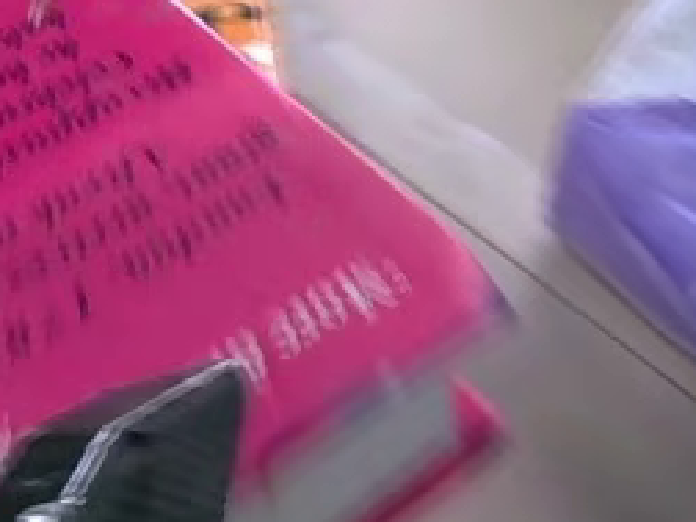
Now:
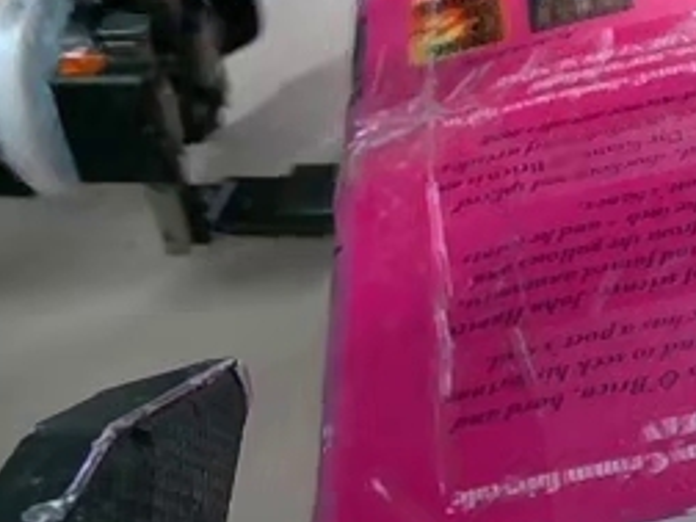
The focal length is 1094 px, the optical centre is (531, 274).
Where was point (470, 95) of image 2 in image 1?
out of view
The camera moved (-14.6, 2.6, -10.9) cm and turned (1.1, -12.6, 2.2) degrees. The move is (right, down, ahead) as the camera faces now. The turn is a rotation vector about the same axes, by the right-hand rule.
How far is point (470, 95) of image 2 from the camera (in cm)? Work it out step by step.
Match in image 1: out of view, so can't triangulate
Estimated depth ≈ 29.7 cm
